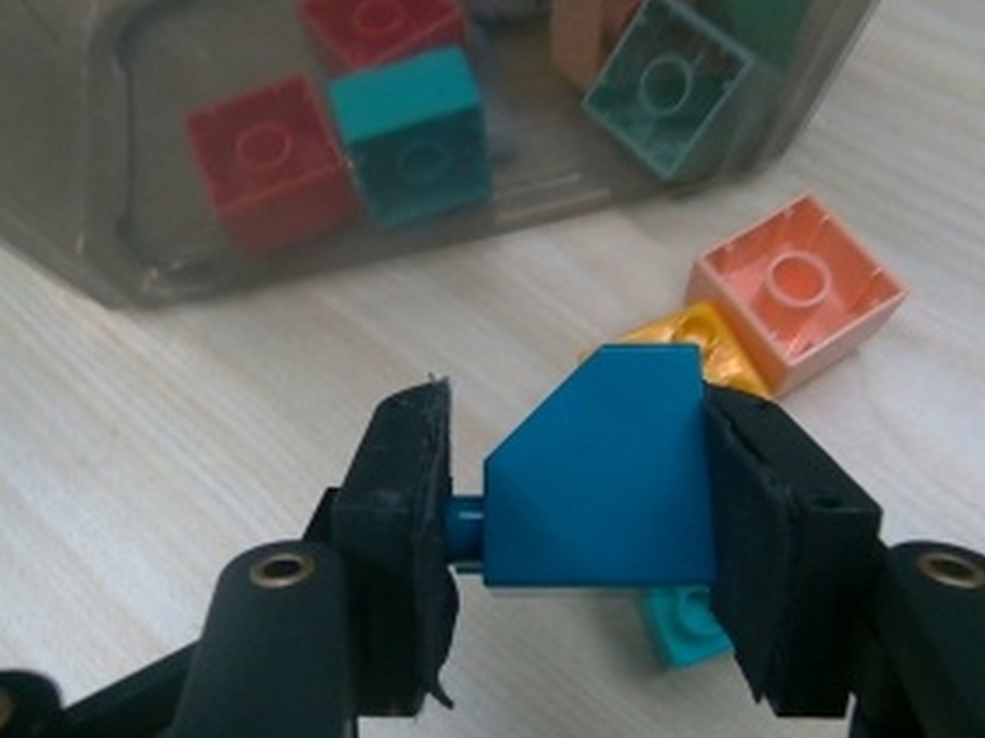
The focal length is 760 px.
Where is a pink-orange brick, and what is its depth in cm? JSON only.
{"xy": [798, 283], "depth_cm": 16.5}
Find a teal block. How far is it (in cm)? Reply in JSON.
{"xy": [408, 106], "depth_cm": 14.2}
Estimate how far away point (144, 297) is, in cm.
18.3
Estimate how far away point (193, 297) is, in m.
0.191
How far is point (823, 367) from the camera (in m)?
0.167
